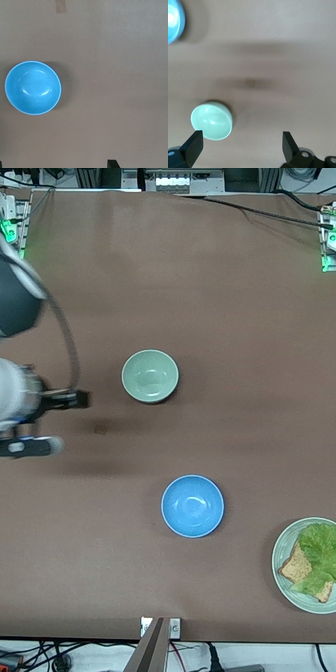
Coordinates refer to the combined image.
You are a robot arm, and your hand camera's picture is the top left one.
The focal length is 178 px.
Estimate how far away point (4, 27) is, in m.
0.434
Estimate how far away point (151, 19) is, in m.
0.430
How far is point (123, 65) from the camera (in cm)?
46.5
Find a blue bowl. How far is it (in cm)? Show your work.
Position in the image: (33, 88)
Edge pixels: (4, 88), (61, 88)
Size in the image = 61 - 4 = 57 px
Real size ≈ 13.7 cm
Distance = focal length · real size / size in the image = 178 · 13.7 / 57 = 42.8 cm
